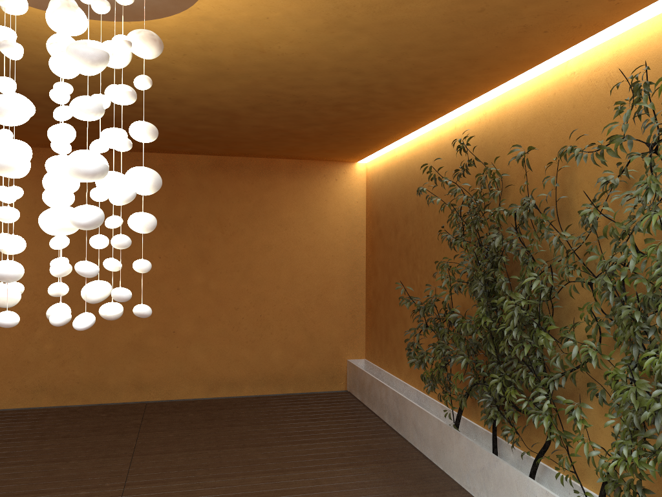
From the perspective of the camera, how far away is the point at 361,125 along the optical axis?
17.8 ft

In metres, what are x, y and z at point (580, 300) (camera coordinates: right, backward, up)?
(1.51, -3.46, -0.31)

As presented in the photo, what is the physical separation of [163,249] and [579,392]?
5.06m

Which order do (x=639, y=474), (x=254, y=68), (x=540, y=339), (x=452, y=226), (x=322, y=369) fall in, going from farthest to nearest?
(x=322, y=369) → (x=452, y=226) → (x=254, y=68) → (x=540, y=339) → (x=639, y=474)

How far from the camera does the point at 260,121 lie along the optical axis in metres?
5.28

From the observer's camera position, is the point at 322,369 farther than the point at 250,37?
Yes

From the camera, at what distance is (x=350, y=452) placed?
512 centimetres

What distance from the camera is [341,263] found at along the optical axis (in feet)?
24.7

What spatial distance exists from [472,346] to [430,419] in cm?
100

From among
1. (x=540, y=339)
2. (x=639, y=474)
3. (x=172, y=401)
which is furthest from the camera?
(x=172, y=401)

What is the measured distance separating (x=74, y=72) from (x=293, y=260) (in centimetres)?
522

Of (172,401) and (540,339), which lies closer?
(540,339)

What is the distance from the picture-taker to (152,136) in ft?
8.10

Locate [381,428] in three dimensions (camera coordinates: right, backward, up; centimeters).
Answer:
(51, -583, -183)

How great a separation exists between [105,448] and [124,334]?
74.6 inches

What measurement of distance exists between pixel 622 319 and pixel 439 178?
87.2 inches

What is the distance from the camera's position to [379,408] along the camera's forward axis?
6272 mm

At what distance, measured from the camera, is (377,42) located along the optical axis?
3.31 meters

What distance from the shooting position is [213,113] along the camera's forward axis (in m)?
5.00

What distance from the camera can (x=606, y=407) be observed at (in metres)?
3.24

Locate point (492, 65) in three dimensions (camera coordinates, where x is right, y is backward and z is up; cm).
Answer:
(104, -370, 118)

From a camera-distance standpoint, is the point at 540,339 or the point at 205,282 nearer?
the point at 540,339

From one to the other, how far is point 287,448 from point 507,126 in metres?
3.36
